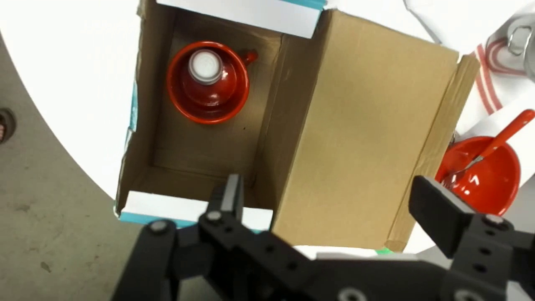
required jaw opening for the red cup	3.6 inches
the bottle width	1.6 inches
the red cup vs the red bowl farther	The red bowl
